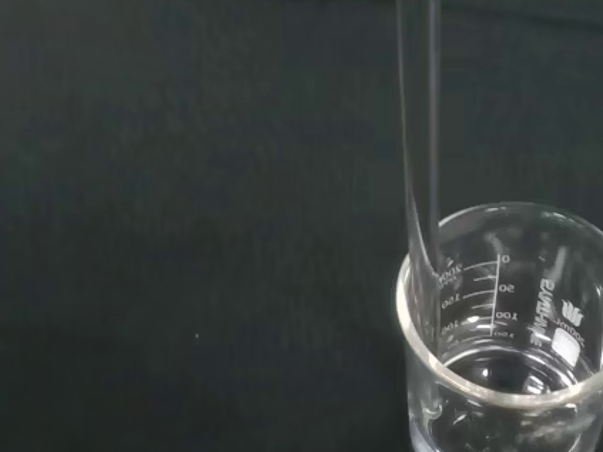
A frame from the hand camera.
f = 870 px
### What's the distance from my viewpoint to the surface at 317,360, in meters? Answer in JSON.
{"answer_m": 0.347}

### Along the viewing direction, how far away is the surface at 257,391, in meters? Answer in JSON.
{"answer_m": 0.341}

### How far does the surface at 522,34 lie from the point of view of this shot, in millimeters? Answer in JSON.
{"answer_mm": 452}

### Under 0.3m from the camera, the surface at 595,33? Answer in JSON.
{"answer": false}

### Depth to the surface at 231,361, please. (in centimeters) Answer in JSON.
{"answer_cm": 35.1}

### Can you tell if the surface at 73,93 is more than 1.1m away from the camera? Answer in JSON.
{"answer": false}

